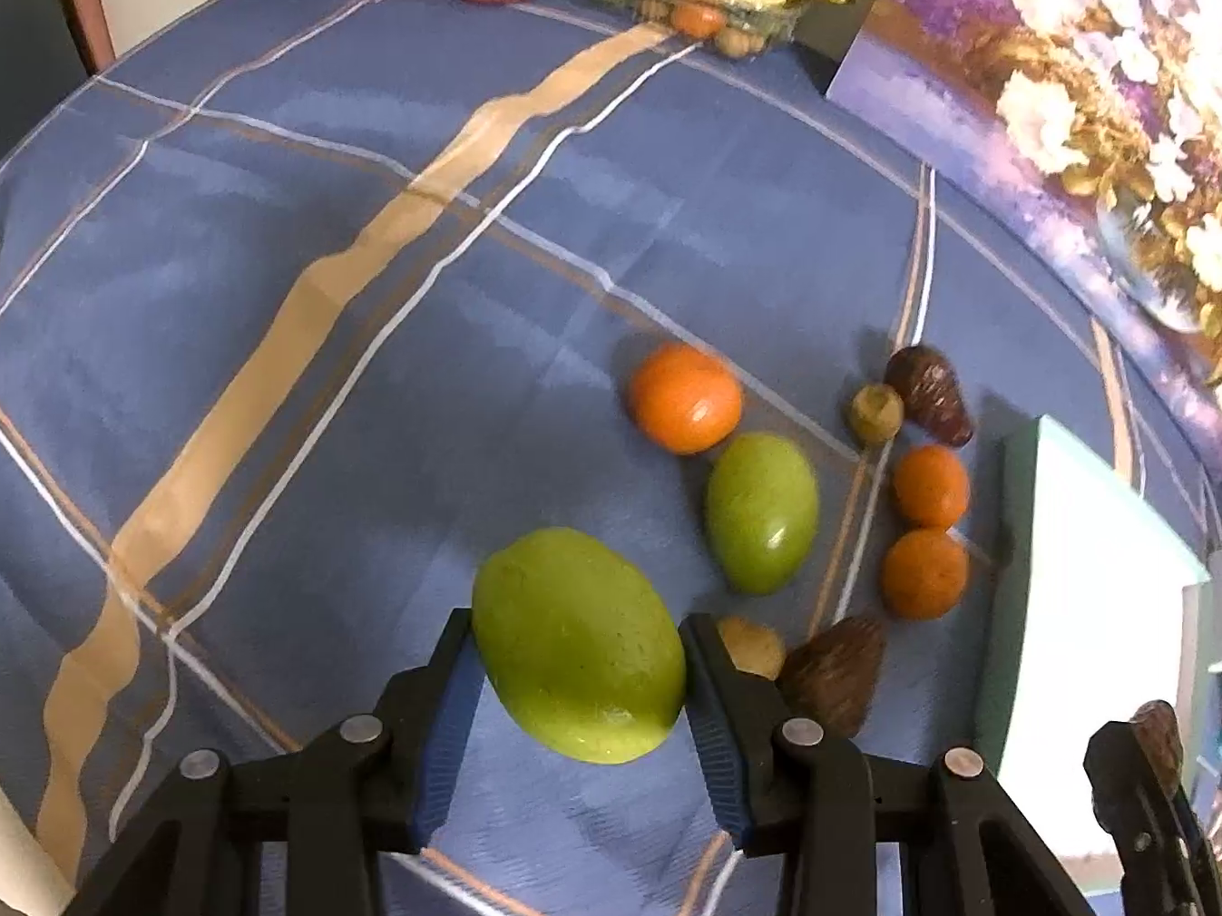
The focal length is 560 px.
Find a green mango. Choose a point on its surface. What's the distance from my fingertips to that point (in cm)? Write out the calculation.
Where the fingertips would meet: at (571, 620), depth ~ 13.1 cm
Green mango: at (577, 642), depth ~ 9.1 cm
Ahead = object depth - fingertip depth = 9.1 - 13.1 = -4.0 cm
Right of the fingertips ~ 0.1 cm
Down from the fingertips ~ -0.6 cm
Total distance = sqrt(ahead**2 + right**2 + down**2) = sqrt((-4.0)**2 + 0.1**2 + (-0.6)**2) = 4.0 cm
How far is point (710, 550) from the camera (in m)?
0.18
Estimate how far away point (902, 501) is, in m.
0.19
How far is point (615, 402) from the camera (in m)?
0.20
